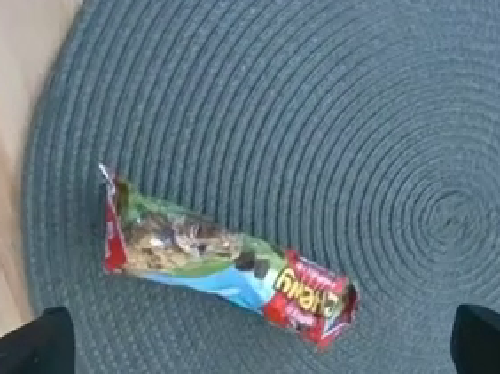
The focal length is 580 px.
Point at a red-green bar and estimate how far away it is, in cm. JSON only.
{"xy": [226, 257], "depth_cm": 21.9}
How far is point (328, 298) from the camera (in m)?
0.24
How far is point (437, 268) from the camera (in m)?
0.27
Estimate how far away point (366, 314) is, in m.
0.27
